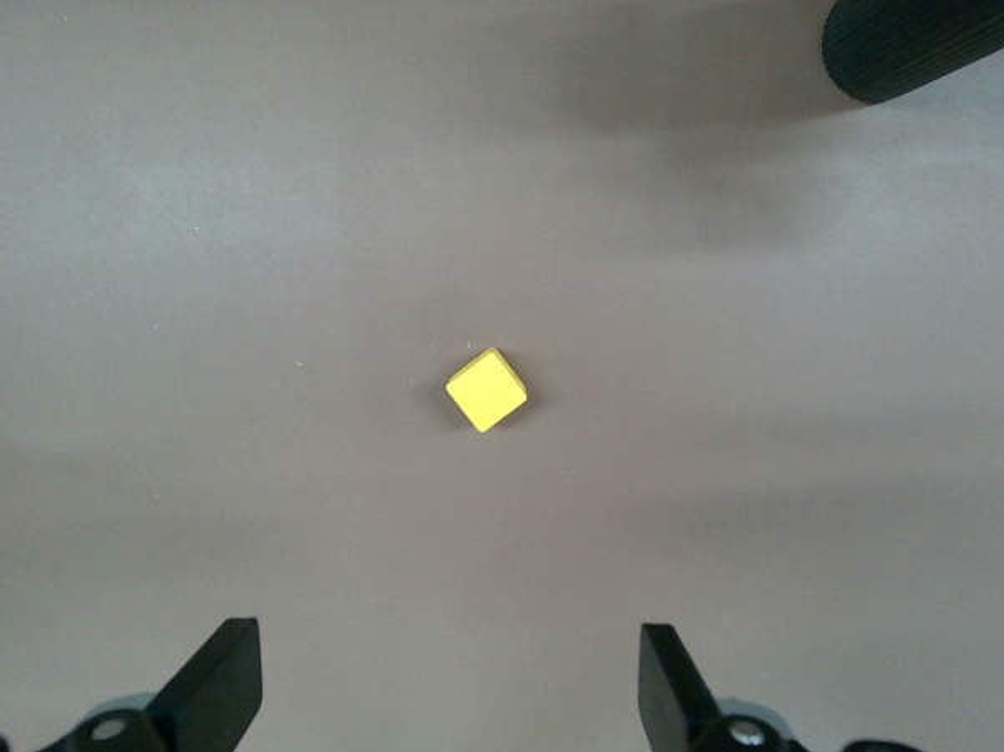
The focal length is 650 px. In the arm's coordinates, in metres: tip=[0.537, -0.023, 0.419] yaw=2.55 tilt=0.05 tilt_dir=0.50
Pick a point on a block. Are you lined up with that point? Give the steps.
Block: pixel (485, 388)
Going straight down, the gripper lands at: (491, 403)
Gap right in the picture ≈ -0.005 m
Gap up in the picture ≈ 0.012 m
Picture right, in the arm's axes = (cos(yaw), sin(yaw)) = (cos(2.55), sin(2.55)) = (-0.830, 0.558)
Picture up, in the arm's axes = (-sin(yaw), cos(yaw)) = (-0.558, -0.830)
Move = gap right * picture right + gap up * picture up = -0.005 * (-0.830, 0.558) + 0.012 * (-0.558, -0.830) = (-0.003, -0.013) m
Goal = tip + move = (0.537, -0.023) + (-0.003, -0.013) = (0.534, -0.036) m
Distance to move = sqrt((-0.003)^2 + (-0.013)^2) = 0.013 m
Lined up (within 0.02 m)? 0.013 < 0.02, so yes
